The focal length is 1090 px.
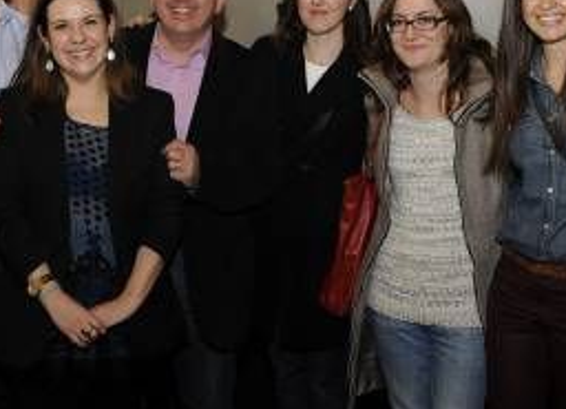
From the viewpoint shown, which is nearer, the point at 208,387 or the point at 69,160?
the point at 69,160

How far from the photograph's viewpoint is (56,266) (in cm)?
273

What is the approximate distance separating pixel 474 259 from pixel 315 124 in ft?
2.19

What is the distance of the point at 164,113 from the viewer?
283 cm

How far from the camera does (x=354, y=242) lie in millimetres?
3065

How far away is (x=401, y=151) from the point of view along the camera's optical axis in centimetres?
291

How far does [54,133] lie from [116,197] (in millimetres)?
222

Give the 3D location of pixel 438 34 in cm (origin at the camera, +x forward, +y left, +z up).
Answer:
(287, -41, 45)

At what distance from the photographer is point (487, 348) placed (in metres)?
2.81

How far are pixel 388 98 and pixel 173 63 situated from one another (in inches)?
26.6

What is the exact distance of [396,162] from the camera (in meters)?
2.92

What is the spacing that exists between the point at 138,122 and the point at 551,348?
1183 mm

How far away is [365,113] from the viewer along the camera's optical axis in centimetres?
324

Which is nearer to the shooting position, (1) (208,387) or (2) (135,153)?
(2) (135,153)

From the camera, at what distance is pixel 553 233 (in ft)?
8.79

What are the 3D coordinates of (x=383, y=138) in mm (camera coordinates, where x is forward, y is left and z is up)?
(2992, -275, 182)

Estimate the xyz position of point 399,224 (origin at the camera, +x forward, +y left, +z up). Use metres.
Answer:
(2.94, -0.31, -0.05)

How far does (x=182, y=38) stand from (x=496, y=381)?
1.32m

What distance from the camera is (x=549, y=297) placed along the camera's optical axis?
2683 millimetres

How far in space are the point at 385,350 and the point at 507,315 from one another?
391 millimetres
